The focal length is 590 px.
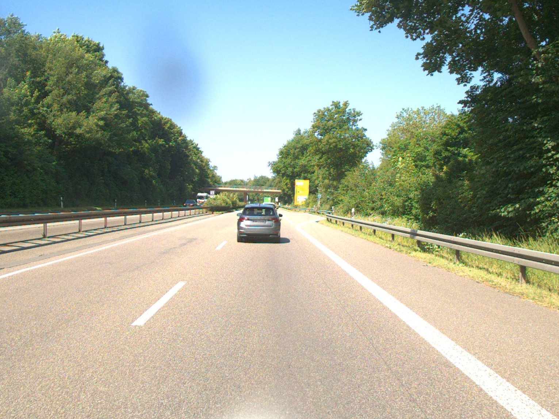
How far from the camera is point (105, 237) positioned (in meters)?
24.5

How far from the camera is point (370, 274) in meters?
13.1

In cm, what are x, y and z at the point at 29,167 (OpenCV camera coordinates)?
(-2440, -391, 5745)

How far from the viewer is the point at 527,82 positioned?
14.3 m

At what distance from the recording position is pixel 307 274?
1311cm

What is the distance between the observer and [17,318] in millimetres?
7823

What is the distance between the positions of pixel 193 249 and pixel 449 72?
10895 millimetres

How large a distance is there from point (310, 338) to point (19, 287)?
20.4 ft

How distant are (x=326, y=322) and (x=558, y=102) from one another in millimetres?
9982

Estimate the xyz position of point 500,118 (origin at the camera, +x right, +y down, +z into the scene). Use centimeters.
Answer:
(573, -226, 1524)

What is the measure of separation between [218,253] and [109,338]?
1125cm

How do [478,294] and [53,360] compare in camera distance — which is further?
[478,294]

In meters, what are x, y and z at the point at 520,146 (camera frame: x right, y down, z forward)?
(6.03, -1.51, 14.71)

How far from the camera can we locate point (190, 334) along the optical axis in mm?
7026

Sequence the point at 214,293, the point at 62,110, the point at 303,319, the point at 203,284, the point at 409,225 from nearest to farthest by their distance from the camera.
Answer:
the point at 303,319
the point at 214,293
the point at 203,284
the point at 409,225
the point at 62,110

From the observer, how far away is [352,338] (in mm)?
6892

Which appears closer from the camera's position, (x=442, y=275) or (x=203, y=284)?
(x=203, y=284)

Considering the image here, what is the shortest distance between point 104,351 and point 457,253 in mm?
11358

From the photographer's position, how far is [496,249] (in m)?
12.8

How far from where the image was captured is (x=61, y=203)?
61.0 m

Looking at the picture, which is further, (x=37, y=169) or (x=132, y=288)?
(x=37, y=169)

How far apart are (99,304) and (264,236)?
12823mm

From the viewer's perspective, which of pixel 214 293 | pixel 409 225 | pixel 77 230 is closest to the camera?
pixel 214 293
